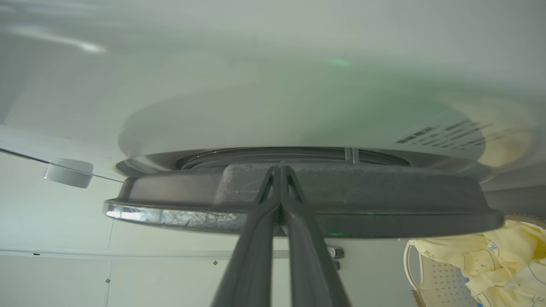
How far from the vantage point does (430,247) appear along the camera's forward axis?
15.62 inches

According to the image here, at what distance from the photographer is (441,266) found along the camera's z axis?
433 mm

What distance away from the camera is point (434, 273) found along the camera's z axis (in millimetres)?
430

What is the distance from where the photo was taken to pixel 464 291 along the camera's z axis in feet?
1.385

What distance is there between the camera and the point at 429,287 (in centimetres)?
42.4

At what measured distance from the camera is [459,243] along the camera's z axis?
37.8cm

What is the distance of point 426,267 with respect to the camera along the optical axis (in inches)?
17.08

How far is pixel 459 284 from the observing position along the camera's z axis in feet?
1.395

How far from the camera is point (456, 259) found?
376mm
